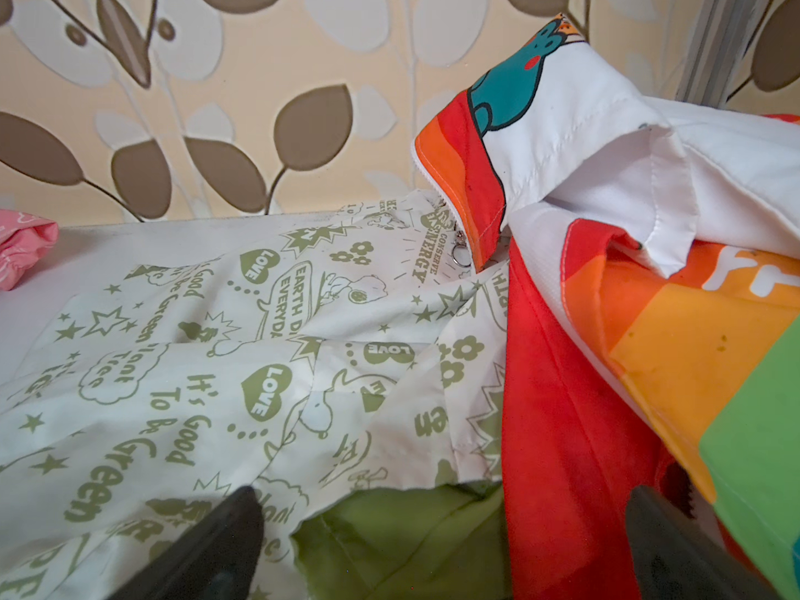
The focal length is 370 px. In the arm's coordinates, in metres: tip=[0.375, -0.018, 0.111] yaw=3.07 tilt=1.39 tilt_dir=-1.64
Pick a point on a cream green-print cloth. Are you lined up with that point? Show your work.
Cream green-print cloth: pixel (298, 367)
Where the gripper would land, going straight down: (439, 593)
Gap right in the picture ~ -0.079 m
Gap up in the picture ~ 0.099 m
Picture right, in the arm's axes = (cos(yaw), sin(yaw)) = (cos(3.07), sin(3.07)) = (-0.997, 0.072)
Picture up, in the arm's axes = (-sin(yaw), cos(yaw)) = (-0.072, -0.997)
Move = gap right * picture right + gap up * picture up = -0.079 * (-0.997, 0.072) + 0.099 * (-0.072, -0.997) = (0.072, -0.104) m
New position = tip + move = (0.375, -0.018) + (0.072, -0.104) = (0.447, -0.122) m
Length of the move = sqrt(0.072**2 + (-0.104)**2) = 0.126 m
Lined up (within 0.02 m)? 0.126 >= 0.02, so no
